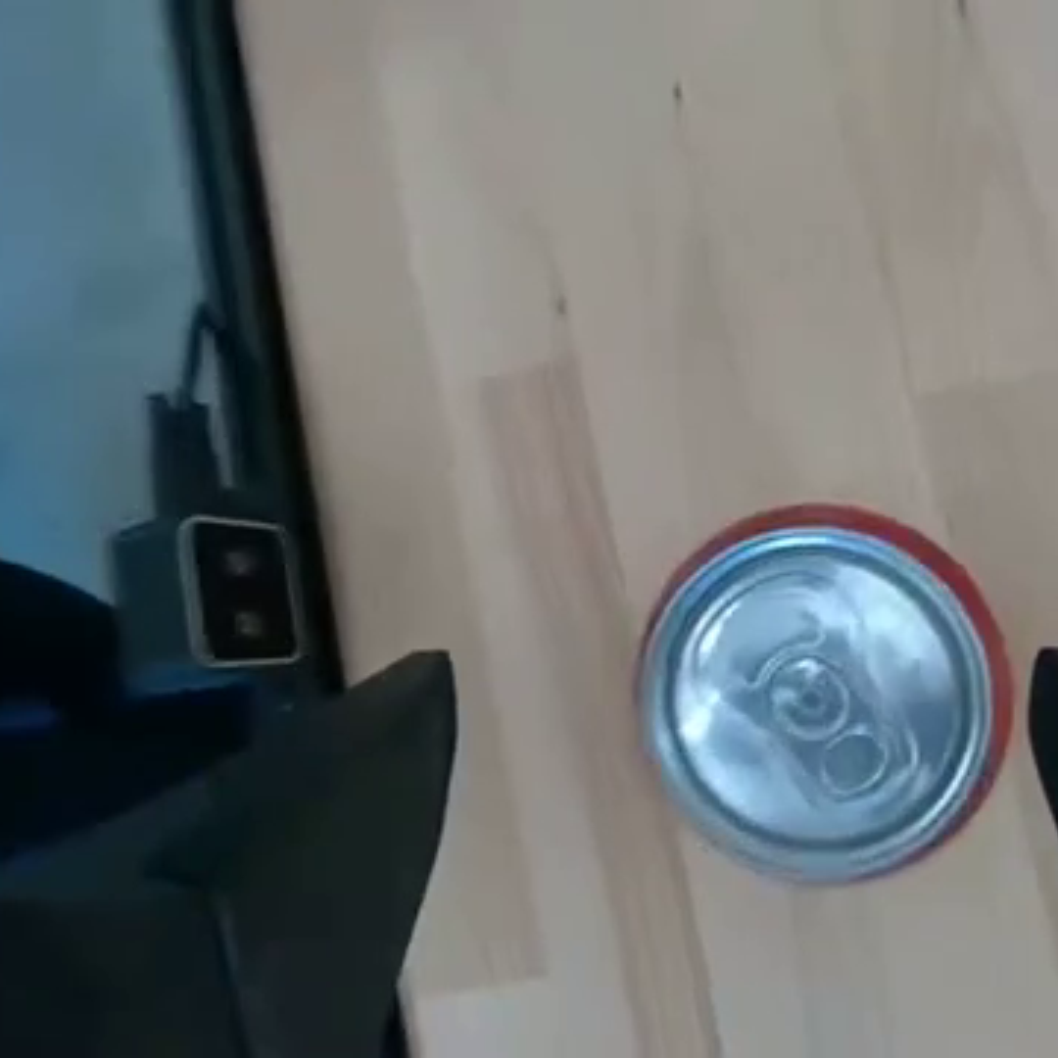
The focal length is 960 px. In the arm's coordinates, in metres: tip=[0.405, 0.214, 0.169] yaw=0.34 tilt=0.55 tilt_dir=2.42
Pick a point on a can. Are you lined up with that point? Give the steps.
Can: at (821, 680)
Going straight down, the gripper lands at: (805, 679)
Gap right in the picture: about 0.002 m
Gap up in the picture: about -0.001 m
Picture right, in the arm's axes = (cos(yaw), sin(yaw)) = (cos(0.34), sin(0.34)) = (0.943, 0.333)
Picture up, in the arm's axes = (-sin(yaw), cos(yaw)) = (-0.333, 0.943)
Move = gap right * picture right + gap up * picture up = 0.002 * (0.943, 0.333) + (-0.001) * (-0.333, 0.943) = (0.002, 0.000) m
New position = tip + move = (0.405, 0.214) + (0.002, 0.000) = (0.407, 0.214) m
Distance to move = sqrt(0.002^2 + 0.000^2) = 0.002 m
Lined up (within 0.02 m)? 0.002 < 0.02, so yes
